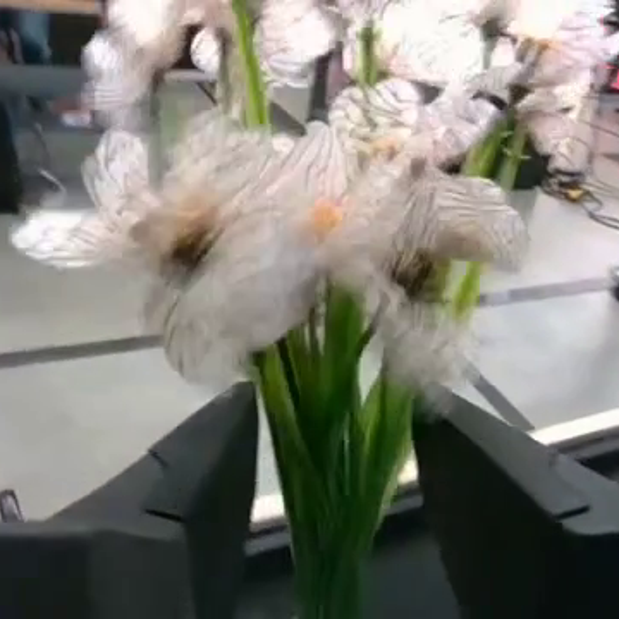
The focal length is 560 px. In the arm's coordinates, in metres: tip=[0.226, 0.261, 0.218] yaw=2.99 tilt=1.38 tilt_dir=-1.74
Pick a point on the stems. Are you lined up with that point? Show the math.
Stems: pixel (329, 429)
Where the gripper would land if lowered vertically: (342, 411)
Offset right in the image ~ -0.003 m
Offset up in the image ~ -0.003 m
Image right, in the arm's axes = (cos(yaw), sin(yaw)) = (cos(2.99), sin(2.99)) = (-0.989, 0.151)
Image up, in the arm's axes = (-sin(yaw), cos(yaw)) = (-0.151, -0.989)
Move = offset right * image right + offset up * image up = -0.003 * (-0.989, 0.151) + (-0.003) * (-0.151, -0.989) = (0.003, 0.003) m
Target = tip + move = (0.226, 0.261) + (0.003, 0.003) = (0.229, 0.264) m
Distance to move = sqrt(0.003**2 + 0.003**2) = 0.004 m
Lined up (within 0.02 m)? 0.004 < 0.02, so yes
